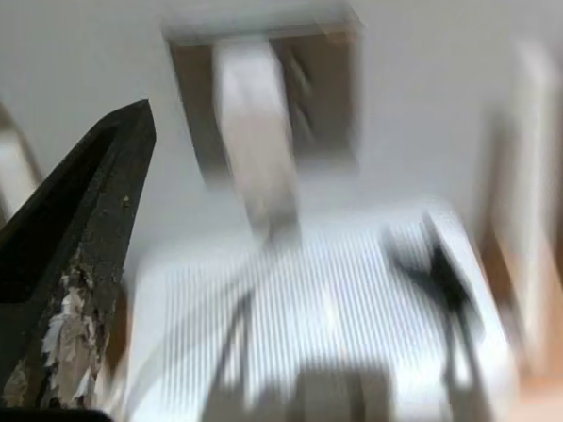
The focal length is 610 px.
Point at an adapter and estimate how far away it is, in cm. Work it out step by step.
Pixel: (255, 129)
Opposite edges: (223, 145), (290, 134)
Apparent span = √((290 − 223)² + (145 − 134)²) = 68 px
Physical span ≈ 2.9 cm
Depth = focal length × physical span ÷ apparent span = 610 × 2.9 ÷ 68 = 26.0 cm
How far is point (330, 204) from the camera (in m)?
0.353
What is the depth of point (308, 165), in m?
0.329
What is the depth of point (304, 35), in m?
0.278
